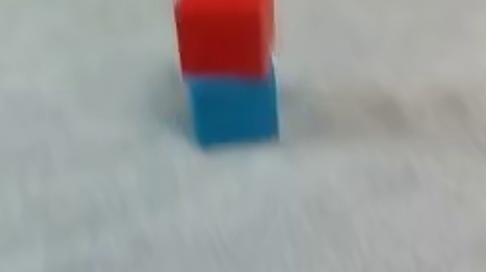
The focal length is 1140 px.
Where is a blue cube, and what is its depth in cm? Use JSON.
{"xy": [231, 105], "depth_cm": 53.0}
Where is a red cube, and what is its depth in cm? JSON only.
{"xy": [224, 19], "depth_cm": 49.9}
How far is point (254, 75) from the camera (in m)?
0.52
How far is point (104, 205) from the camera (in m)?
0.53
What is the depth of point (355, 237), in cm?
48.9
